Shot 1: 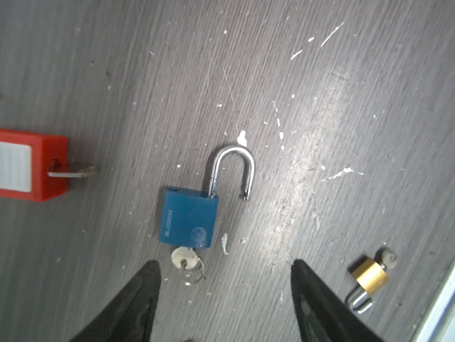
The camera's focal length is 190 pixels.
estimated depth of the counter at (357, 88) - 14 centimetres.
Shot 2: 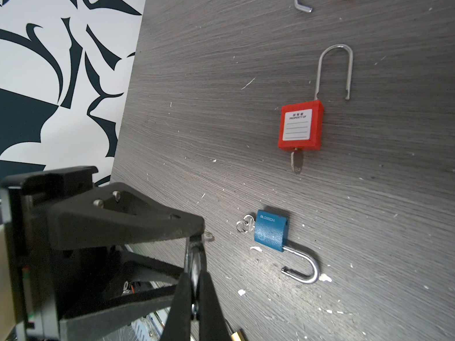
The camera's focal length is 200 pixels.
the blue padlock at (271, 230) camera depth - 24 centimetres.
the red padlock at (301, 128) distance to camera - 22 centimetres.
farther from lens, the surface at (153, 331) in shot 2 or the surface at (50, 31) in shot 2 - The surface at (50, 31) in shot 2.
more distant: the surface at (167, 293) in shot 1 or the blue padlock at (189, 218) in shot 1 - The surface at (167, 293) in shot 1.
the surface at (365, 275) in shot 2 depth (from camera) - 20 centimetres.
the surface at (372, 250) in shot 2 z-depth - 20 centimetres.
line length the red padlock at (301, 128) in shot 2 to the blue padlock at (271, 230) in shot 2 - 11 centimetres.
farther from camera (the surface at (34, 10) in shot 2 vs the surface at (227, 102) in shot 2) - The surface at (34, 10) in shot 2.
